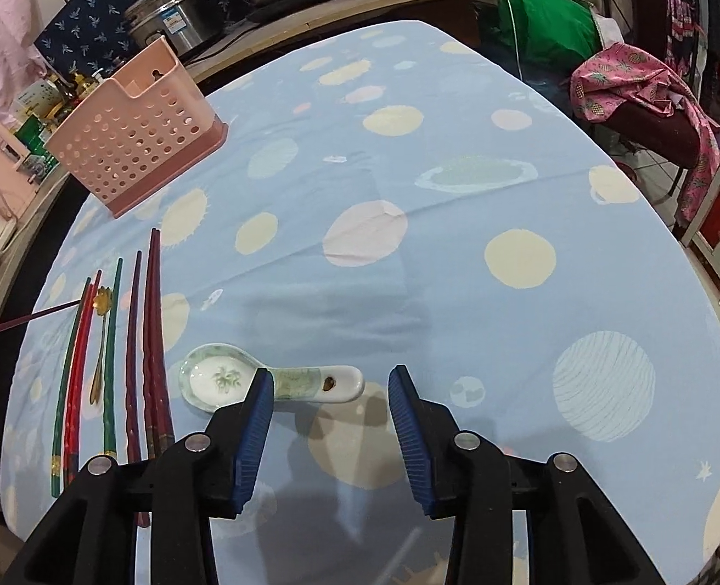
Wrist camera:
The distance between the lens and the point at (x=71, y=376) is 22 centimetres.
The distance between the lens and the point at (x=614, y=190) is 15 centimetres.
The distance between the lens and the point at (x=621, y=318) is 12 centimetres.
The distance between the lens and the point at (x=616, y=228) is 14 centimetres.
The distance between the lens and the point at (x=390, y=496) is 12 centimetres.
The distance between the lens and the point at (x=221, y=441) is 8 centimetres.
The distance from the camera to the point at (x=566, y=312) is 13 centimetres.
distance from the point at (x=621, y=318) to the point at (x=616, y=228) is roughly 5 centimetres
